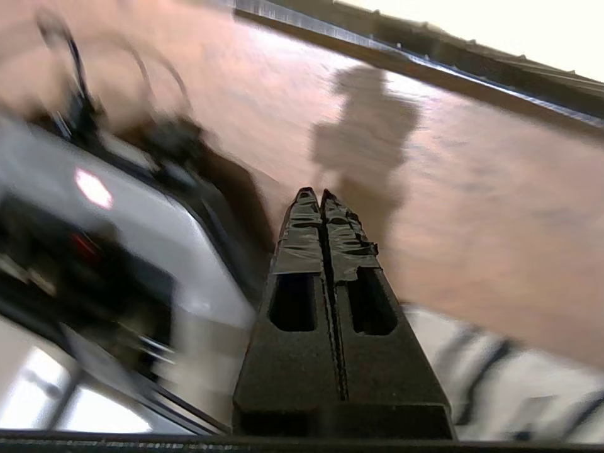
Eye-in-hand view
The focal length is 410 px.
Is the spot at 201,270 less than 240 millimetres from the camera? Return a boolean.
False
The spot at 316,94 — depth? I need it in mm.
608 millimetres
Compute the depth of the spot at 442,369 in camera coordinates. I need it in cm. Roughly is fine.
74 centimetres
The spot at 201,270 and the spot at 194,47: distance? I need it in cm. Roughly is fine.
36 centimetres
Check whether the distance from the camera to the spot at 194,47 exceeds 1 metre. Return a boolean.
False
